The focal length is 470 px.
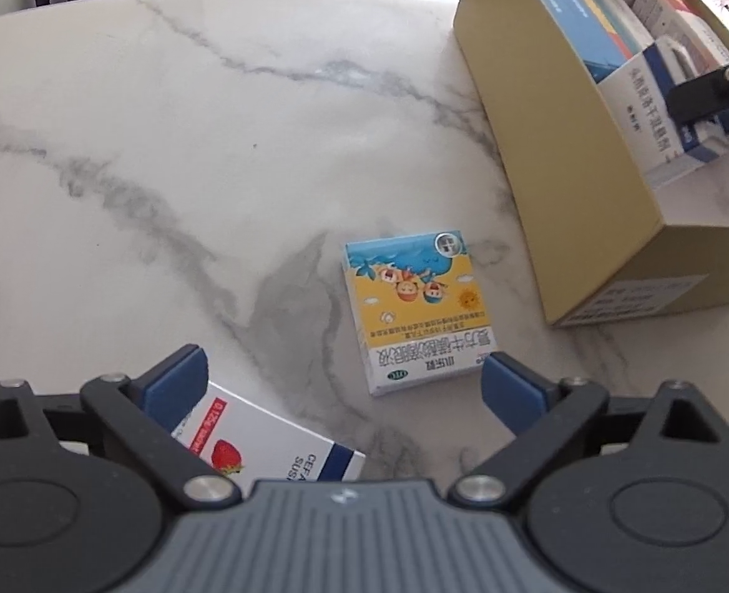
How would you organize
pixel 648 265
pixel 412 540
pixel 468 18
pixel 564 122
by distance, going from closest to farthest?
pixel 412 540, pixel 648 265, pixel 564 122, pixel 468 18

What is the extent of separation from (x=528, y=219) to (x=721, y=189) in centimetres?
24.3

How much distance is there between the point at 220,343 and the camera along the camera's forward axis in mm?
235

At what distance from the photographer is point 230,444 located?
0.619ft

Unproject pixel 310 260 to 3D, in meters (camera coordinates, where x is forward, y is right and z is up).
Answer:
(0.262, -0.031, 0.020)

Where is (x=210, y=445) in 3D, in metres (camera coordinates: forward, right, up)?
(0.187, -0.066, -0.066)

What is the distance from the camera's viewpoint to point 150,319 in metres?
0.23

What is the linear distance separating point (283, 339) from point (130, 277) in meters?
0.10

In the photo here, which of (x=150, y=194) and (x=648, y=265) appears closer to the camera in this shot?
(x=648, y=265)

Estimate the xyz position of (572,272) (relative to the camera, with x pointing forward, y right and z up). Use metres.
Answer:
(0.228, 0.110, 0.010)

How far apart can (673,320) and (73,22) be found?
1.873ft

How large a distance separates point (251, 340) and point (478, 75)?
10.35 inches

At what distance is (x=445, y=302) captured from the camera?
0.24 metres

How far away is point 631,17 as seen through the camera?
0.29 metres

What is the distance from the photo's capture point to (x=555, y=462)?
74mm

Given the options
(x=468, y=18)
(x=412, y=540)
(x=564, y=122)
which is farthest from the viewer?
(x=468, y=18)

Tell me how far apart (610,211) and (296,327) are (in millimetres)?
168

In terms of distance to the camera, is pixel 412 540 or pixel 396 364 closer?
pixel 412 540

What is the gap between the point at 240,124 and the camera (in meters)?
0.29

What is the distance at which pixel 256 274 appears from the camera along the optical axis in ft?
0.83

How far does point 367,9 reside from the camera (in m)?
0.37

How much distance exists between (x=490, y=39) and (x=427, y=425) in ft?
0.88

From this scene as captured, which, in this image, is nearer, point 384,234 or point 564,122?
point 564,122
